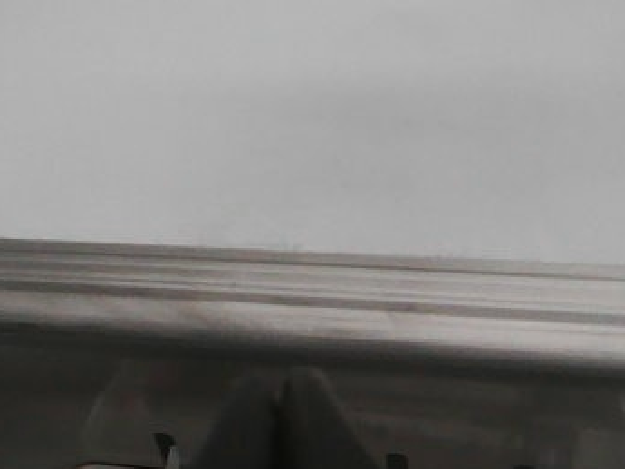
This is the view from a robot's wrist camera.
When the point at (615, 69) and the point at (229, 406) are compared by distance to the camera, the closer is the point at (229, 406).
The z-distance from the camera to the point at (205, 96) is 18.8 cm.
Looking through the camera, the point at (473, 210) is about 17.8 cm away.
The camera is separated from the point at (267, 76) by 18.5 cm.
